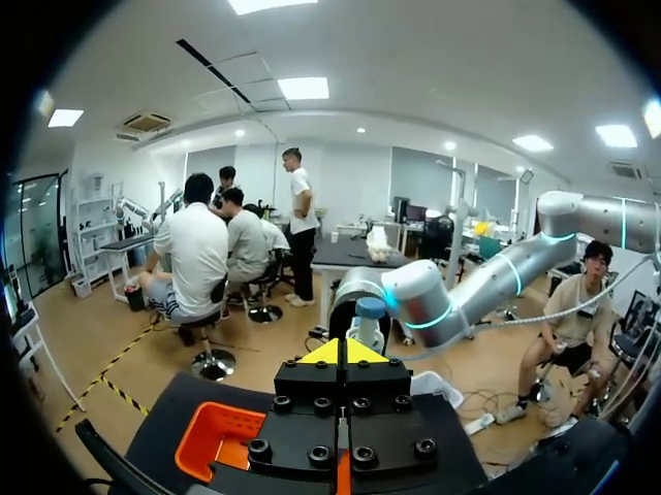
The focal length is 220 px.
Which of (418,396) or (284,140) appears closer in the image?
(418,396)

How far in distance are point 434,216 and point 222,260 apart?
502.5 centimetres

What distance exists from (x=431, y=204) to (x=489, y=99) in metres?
3.44

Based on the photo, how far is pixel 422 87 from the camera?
185.9cm

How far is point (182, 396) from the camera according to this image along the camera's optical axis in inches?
12.95

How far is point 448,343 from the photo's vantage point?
0.36 metres

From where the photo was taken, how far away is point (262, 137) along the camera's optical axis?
4.03m

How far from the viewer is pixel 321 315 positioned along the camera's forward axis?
1647 millimetres

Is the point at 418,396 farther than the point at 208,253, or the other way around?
the point at 208,253

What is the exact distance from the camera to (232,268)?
1839mm

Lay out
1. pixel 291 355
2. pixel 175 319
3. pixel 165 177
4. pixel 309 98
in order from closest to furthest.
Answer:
pixel 175 319, pixel 291 355, pixel 309 98, pixel 165 177

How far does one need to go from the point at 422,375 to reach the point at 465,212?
1383 mm

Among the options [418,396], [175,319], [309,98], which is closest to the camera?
[418,396]

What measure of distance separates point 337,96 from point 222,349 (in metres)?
3.25

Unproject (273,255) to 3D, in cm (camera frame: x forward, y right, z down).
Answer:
(219.6, -69.9, -2.4)

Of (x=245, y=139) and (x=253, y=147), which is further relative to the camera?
(x=253, y=147)

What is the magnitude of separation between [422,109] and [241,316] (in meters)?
3.62

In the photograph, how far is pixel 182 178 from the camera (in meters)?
4.62

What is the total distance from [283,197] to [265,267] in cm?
318.6

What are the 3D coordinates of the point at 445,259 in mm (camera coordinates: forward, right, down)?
(3683, 1908, 32)

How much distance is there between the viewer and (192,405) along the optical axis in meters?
0.32

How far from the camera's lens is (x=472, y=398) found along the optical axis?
1096 mm

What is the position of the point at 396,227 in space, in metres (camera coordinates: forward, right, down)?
(4.612, 1.193, -0.653)
